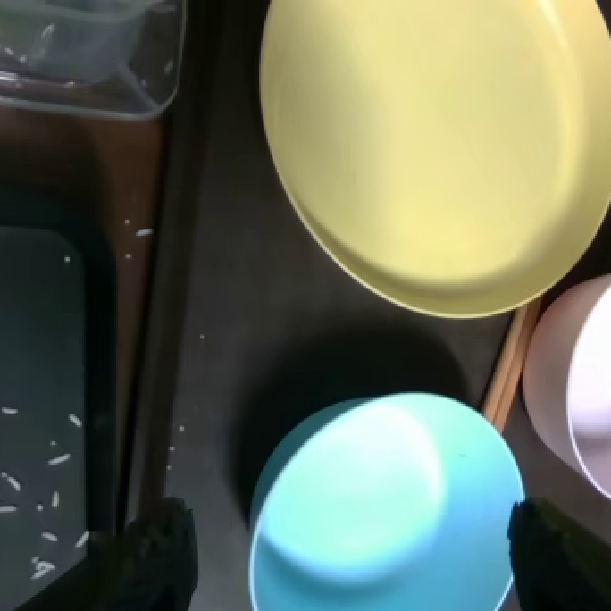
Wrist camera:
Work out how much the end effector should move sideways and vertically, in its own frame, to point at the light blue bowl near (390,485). Right 0.019 m and down 0.116 m
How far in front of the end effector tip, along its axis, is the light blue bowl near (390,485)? Around 0.140 m
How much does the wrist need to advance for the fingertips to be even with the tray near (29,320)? Around 0.117 m
